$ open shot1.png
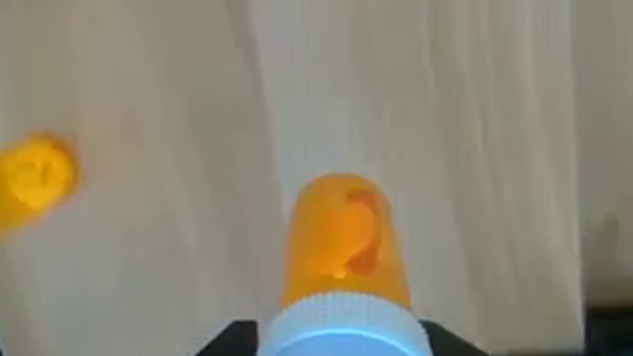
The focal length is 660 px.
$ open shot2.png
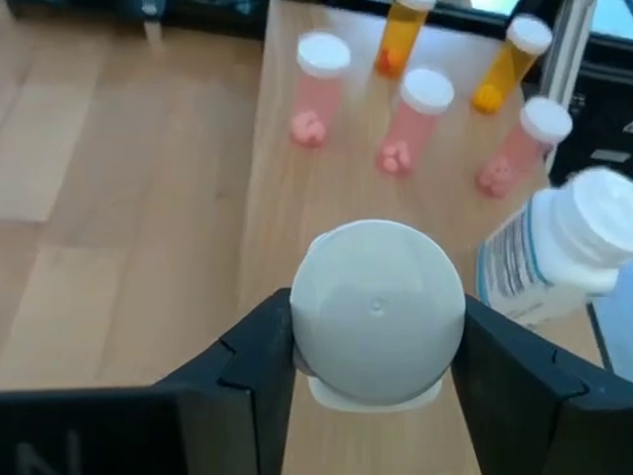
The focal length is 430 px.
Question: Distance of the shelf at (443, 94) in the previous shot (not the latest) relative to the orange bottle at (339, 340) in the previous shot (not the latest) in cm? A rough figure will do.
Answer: about 11 centimeters

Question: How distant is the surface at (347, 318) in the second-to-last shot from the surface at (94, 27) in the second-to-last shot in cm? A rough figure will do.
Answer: about 14 centimeters

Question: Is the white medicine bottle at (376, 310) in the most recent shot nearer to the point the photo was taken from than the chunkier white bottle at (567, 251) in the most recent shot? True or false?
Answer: true

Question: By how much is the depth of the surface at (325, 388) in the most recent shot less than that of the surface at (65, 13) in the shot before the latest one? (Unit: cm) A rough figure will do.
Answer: 9 centimeters

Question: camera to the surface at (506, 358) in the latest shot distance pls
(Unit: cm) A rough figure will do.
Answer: about 7 centimeters

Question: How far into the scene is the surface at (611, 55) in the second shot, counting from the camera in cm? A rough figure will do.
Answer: about 42 centimeters

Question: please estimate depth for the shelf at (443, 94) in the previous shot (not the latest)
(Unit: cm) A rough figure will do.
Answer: about 18 centimeters

